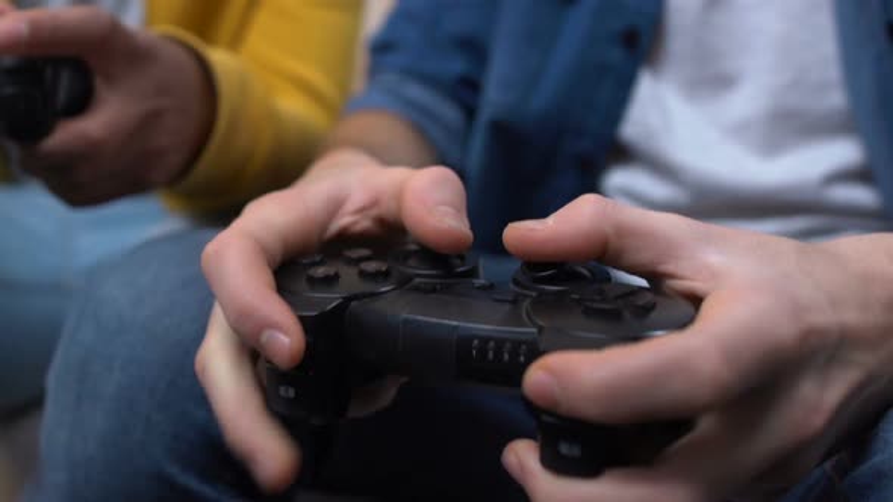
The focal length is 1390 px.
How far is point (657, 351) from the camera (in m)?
0.445
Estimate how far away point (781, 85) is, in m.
0.697
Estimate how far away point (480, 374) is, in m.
0.485
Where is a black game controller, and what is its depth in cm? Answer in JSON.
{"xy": [463, 337], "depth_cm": 48.3}
